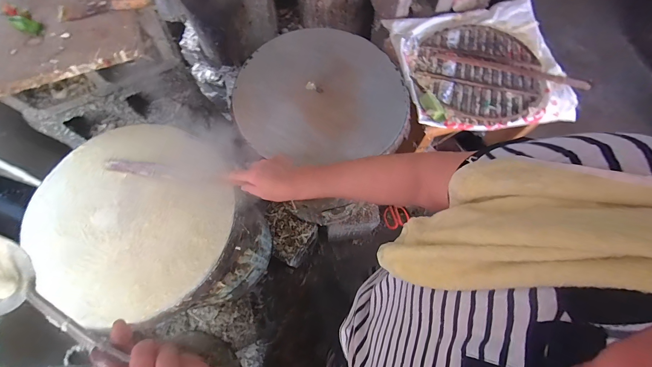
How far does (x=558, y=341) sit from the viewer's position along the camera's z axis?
15.6cm

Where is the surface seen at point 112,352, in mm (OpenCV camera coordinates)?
(-189, 150, 252)

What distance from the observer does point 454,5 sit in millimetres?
1006

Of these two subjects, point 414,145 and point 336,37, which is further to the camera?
point 414,145

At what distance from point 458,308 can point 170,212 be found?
1.609 ft

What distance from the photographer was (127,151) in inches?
21.90

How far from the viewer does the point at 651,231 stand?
142 mm

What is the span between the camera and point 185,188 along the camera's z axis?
20.96 inches

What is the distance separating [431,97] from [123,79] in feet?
2.690

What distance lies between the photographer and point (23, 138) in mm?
742

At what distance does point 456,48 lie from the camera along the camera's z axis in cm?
90.4

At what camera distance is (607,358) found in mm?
144

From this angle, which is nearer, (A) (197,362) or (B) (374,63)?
(A) (197,362)

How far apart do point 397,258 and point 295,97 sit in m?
0.429

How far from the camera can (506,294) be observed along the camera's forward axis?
211 millimetres

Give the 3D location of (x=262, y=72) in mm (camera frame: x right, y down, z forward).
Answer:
(-141, -246, 635)

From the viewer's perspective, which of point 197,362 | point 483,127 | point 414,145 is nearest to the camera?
point 197,362

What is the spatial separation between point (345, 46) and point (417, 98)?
0.955 feet

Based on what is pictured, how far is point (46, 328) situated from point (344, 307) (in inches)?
39.76

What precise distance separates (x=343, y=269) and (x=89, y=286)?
0.994m

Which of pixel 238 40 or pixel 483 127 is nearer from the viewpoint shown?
pixel 483 127

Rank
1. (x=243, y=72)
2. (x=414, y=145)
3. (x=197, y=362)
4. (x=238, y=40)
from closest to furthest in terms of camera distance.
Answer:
(x=197, y=362) → (x=243, y=72) → (x=414, y=145) → (x=238, y=40)

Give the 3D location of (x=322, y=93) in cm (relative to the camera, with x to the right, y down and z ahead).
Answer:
(-0.8, -19.3, 61.2)
